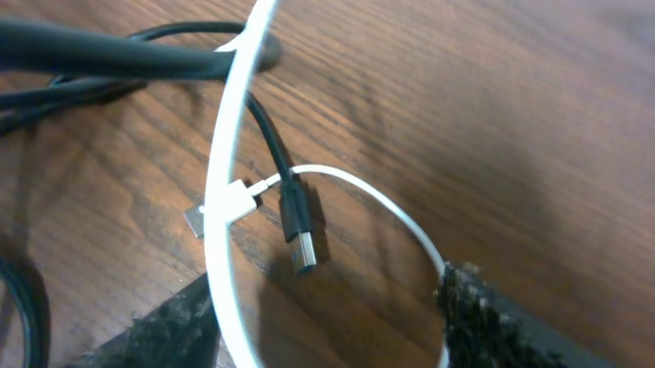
Quick one: depth of the small plug at (294,203), in inches? Answer: 5.2 inches
Jaw opening for the small plug at (294,203), in inches? Answer: 0.5 inches
I'm curious how long the small plug at (294,203) is. Give it in inches. Answer: 1.4 inches
